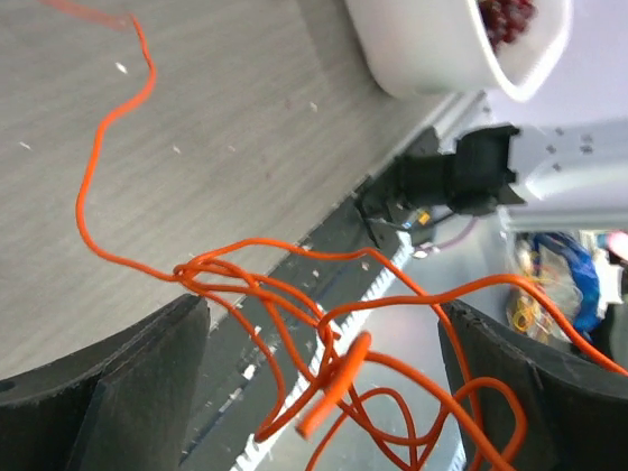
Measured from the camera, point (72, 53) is 27.0 cm away.
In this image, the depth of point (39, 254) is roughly 25.8 cm.
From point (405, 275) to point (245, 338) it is 24.4 cm.
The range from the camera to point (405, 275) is 53.8 cm.
